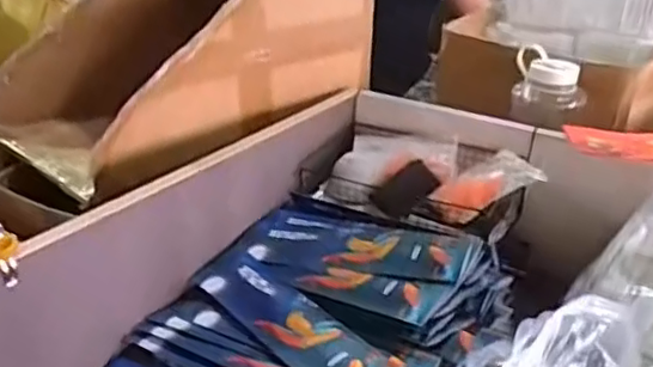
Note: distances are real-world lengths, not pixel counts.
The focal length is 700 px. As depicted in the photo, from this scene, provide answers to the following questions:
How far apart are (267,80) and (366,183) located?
192 mm

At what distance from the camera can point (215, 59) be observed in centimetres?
88.2

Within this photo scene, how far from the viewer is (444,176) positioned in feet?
3.020

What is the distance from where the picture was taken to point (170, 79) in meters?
0.840

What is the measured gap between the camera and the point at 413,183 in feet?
3.059

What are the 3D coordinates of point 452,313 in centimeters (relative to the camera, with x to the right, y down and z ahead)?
(13.5, 14.0, 74.5)

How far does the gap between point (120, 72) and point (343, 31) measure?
0.441 meters

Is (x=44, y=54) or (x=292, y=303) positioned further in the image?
(x=44, y=54)

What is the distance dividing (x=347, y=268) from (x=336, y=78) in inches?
14.13

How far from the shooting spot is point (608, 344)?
24.39 inches

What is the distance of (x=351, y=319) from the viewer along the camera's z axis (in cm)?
73.8

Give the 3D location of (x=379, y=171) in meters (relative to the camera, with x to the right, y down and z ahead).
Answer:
(0.071, -0.015, 0.939)

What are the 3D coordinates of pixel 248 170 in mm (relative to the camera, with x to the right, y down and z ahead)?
(-100, -16, 900)

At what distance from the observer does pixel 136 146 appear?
0.829 meters

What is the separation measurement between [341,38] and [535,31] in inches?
17.10

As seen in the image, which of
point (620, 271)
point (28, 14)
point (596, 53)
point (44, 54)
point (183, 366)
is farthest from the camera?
point (28, 14)

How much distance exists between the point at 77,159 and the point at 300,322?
1.496 ft

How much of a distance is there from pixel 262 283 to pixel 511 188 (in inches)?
12.72

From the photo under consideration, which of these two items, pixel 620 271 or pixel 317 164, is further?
pixel 317 164

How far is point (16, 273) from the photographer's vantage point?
23.81 inches

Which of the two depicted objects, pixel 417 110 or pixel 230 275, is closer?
pixel 230 275

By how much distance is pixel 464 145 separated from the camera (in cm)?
96.2

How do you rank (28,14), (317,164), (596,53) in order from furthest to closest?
(28,14) → (596,53) → (317,164)
